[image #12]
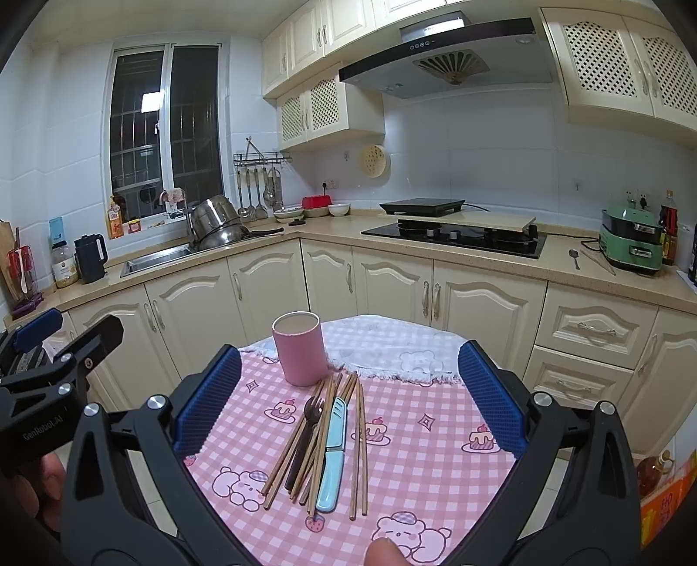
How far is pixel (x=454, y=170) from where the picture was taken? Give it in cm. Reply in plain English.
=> It's about 130.6 cm away.
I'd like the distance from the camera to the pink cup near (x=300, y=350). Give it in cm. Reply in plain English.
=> The pink cup near (x=300, y=350) sits about 41.2 cm away.
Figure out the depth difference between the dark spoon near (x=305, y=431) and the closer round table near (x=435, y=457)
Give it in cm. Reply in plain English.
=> Looks like 6.0 cm.
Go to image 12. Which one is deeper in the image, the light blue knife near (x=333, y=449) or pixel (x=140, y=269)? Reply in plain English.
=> It's pixel (x=140, y=269).
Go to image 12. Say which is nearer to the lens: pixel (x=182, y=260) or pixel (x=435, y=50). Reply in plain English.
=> That would be pixel (x=435, y=50).
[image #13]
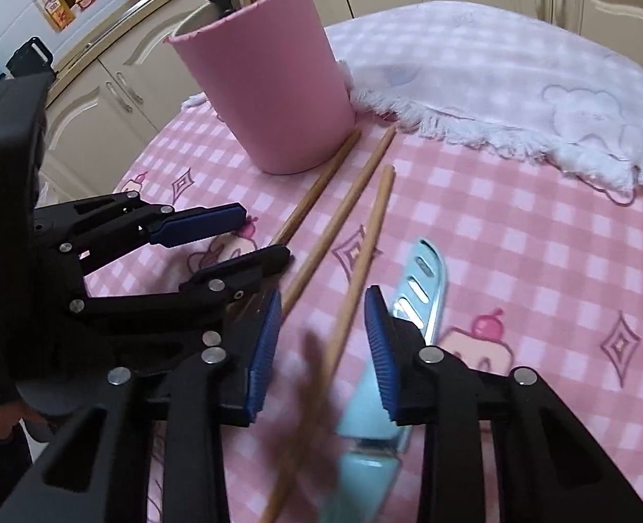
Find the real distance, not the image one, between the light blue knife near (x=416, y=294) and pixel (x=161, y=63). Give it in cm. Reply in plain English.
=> approx 105.5 cm
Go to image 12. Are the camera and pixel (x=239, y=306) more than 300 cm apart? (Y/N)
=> N.
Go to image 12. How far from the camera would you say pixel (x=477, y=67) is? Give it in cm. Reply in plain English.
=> Looks like 85.3 cm.
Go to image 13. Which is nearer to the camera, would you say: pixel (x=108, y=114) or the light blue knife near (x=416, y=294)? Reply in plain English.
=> The light blue knife near (x=416, y=294) is nearer.
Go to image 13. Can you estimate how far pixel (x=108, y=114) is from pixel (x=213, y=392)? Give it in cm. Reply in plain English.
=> 111.0 cm or so.
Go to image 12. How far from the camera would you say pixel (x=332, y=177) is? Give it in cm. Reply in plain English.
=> About 200.5 cm.
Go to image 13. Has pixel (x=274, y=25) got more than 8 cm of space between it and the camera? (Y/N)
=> Y.
